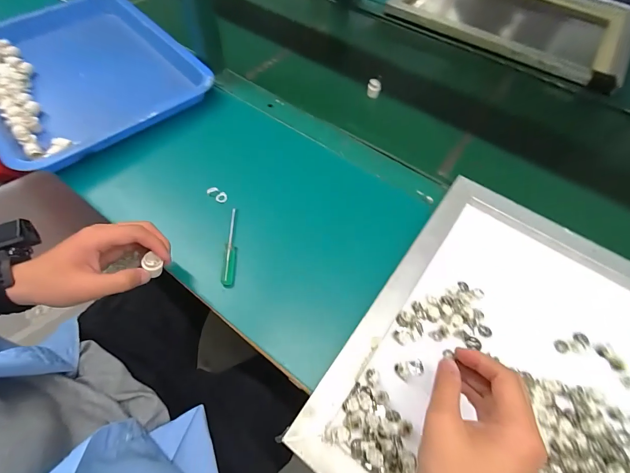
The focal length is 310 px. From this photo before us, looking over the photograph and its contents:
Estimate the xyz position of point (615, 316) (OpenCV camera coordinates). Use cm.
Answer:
(36.4, 9.7, 39.3)

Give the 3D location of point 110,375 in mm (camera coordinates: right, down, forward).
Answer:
(-285, 193, 432)

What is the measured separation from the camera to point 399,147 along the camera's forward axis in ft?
2.001

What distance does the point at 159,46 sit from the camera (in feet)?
2.066

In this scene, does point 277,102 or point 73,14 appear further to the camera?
point 73,14

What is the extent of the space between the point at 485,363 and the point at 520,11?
3.552ft

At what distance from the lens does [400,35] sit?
0.767 meters

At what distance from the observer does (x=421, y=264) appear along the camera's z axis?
1.298 feet

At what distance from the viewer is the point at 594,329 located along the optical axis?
0.386m

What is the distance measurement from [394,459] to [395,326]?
129 mm

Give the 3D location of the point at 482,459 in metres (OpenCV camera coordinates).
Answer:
(0.110, 0.146, 0.212)

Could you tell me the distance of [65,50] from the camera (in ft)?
2.309

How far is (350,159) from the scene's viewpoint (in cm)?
51.5

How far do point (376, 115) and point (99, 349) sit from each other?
2.004 ft

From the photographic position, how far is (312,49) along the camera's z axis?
757 mm

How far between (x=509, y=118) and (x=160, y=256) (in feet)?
2.106

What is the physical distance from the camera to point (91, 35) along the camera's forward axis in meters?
0.700

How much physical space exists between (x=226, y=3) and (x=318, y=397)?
37.27 inches

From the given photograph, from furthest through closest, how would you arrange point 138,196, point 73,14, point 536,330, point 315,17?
1. point 315,17
2. point 73,14
3. point 138,196
4. point 536,330

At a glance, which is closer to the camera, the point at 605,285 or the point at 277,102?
the point at 605,285

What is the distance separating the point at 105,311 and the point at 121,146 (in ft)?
0.896

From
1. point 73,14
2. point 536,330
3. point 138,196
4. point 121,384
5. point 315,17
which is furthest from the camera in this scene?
point 315,17

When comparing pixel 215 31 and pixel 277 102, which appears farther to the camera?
pixel 215 31
